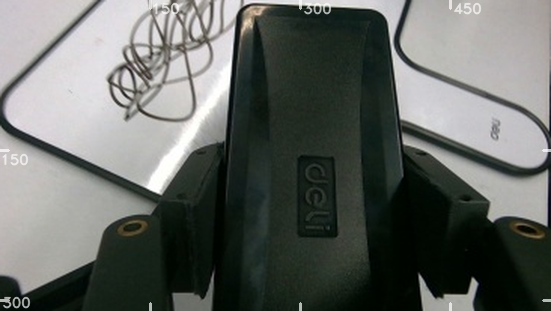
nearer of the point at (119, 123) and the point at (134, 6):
The point at (119, 123)
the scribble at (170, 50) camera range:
169 mm
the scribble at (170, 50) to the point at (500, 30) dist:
201 mm
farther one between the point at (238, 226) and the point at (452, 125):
The point at (452, 125)
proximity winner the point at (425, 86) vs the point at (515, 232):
The point at (515, 232)
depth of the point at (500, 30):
201 mm
